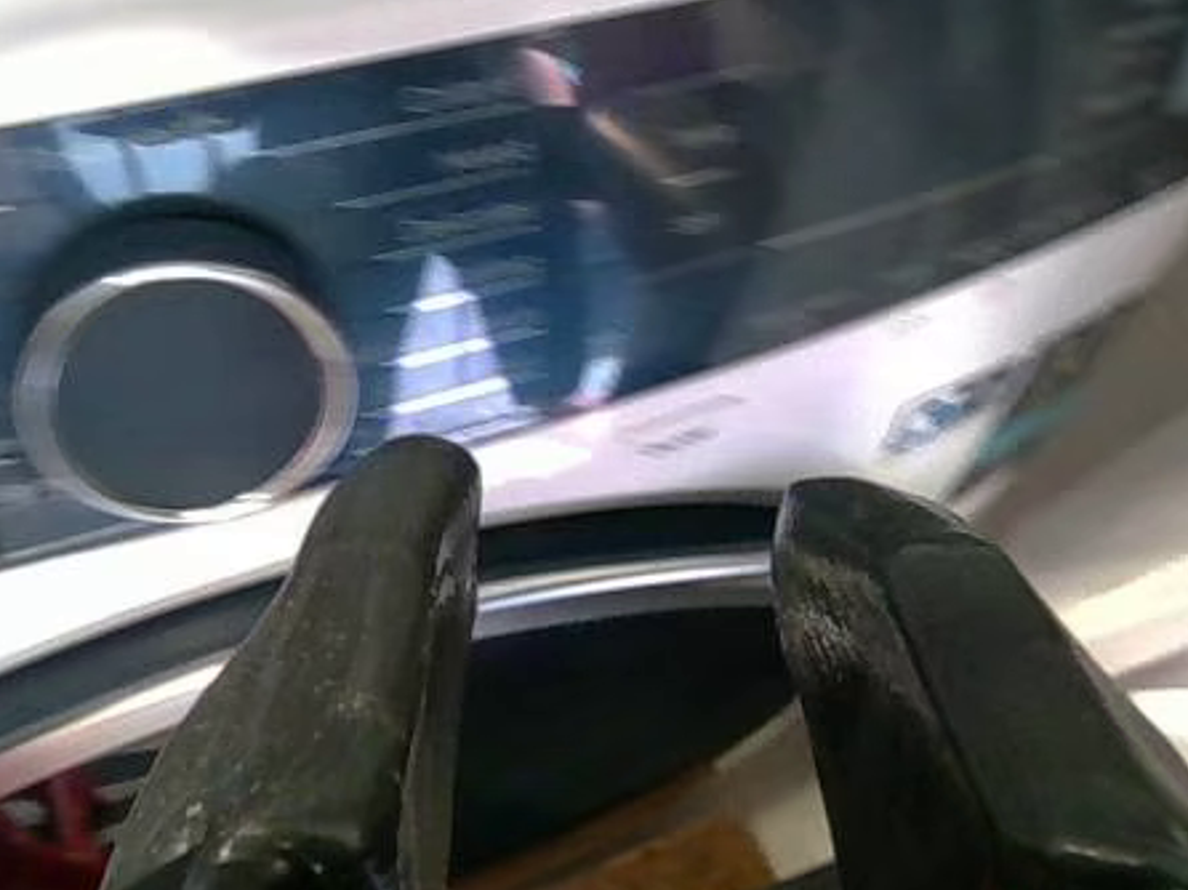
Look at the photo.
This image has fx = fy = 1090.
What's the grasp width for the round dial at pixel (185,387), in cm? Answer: 5.5
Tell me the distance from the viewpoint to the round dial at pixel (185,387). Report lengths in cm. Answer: 18.0
